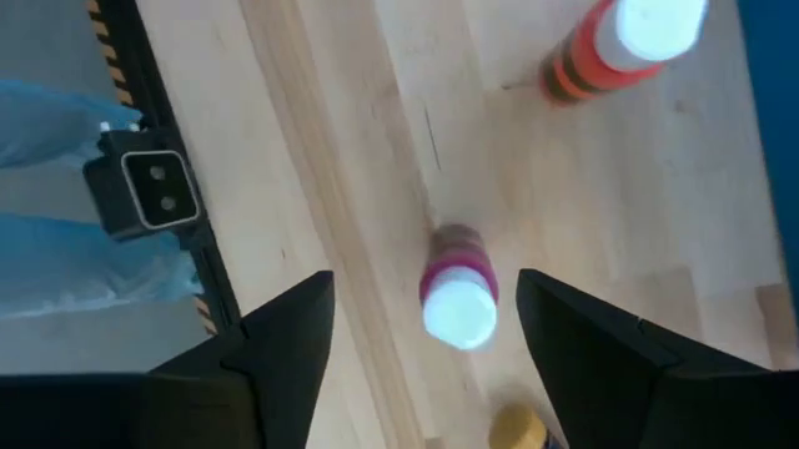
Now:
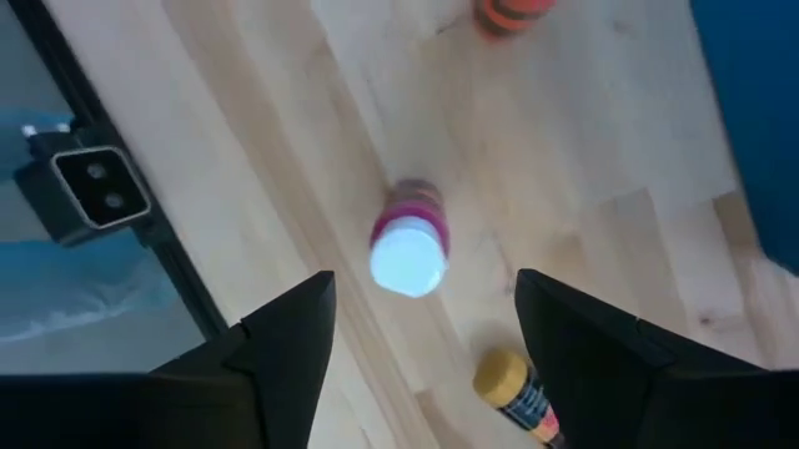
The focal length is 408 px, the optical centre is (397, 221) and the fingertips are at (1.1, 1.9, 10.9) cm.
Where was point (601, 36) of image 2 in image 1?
[663, 116]
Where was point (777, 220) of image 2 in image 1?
out of view
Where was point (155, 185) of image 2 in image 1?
[205, 191]
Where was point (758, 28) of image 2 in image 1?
out of view
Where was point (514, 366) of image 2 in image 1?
[534, 427]
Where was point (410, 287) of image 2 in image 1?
[458, 337]
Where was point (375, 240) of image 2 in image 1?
[428, 284]
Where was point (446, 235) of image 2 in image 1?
[494, 286]
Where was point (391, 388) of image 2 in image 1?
[403, 430]
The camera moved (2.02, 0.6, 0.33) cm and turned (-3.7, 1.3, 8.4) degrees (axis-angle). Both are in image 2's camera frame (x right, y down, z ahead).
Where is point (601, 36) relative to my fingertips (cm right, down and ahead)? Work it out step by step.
Match in image 1: (663, 116)
Lens distortion: small
Corrected for the turn = (663, 116) rotated by (3.7, -1.3, -8.4) degrees = (636, 51)
Shift in x = 636 - 601 = 35 px
Pixels from centre = 636 - 397 = 239 px
Depth = (focal length · move right - pixels from centre · move ahead) / shift = (408 · 2.02 - 239 · 0.33) / 35 = (824.16 - 78.87) / 35 = 745.29 / 35 = 21.3 cm
Right of the camera ≈ 10.8 cm
Down from the camera ≈ -9.8 cm
Offset = (right, down, depth) - fingertips = (10.8, -9.8, 21.3) - (1.1, 1.9, 10.9) = (9.7, -11.7, 10.4) cm
Between the fingers? no
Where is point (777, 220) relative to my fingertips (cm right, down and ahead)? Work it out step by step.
Match in image 1: out of view, so can't triangulate
Estimated depth ≈ 20.4 cm
Right of the camera ≈ 19.3 cm
Down from the camera ≈ -0.1 cm
Offset = (right, down, depth) - fingertips = (19.3, -0.1, 20.4) - (1.1, 1.9, 10.9) = (18.2, -2.0, 9.5) cm
Between the fingers? no
